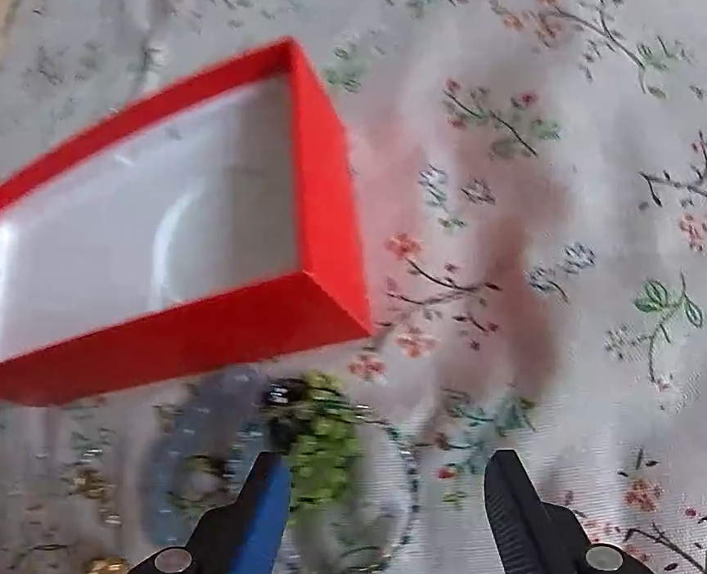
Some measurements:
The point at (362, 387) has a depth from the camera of 6.5 in.
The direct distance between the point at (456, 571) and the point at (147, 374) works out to 5.1 in.
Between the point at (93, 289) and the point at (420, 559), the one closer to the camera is the point at (420, 559).
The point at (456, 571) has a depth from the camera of 5.2 in.
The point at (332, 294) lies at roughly 5.4 in from the camera.
